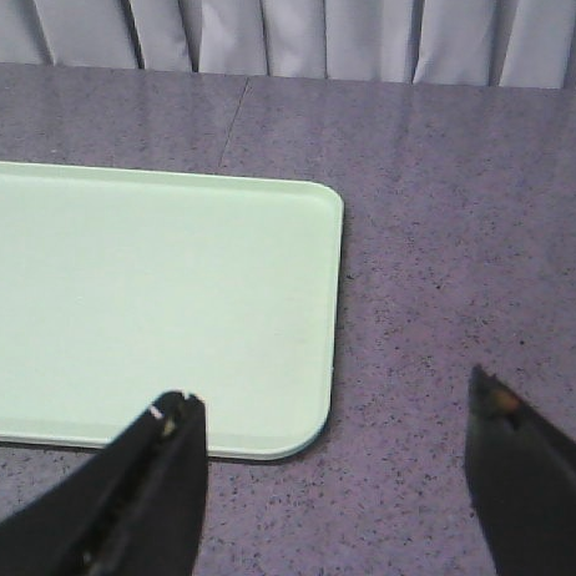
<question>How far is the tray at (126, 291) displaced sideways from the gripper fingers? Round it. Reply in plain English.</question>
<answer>The horizontal offset in the image from the tool tip to the tray at (126, 291) is 14 centimetres left.</answer>
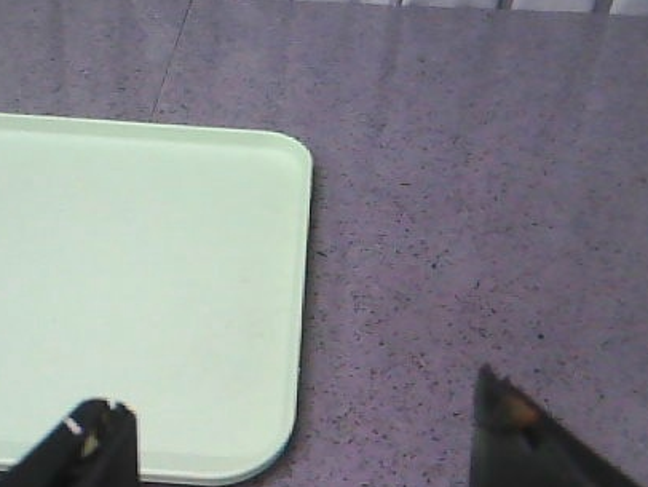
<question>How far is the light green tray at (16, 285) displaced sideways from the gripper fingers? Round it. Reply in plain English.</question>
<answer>The horizontal offset in the image from the tool tip to the light green tray at (16, 285) is 15 centimetres left.</answer>
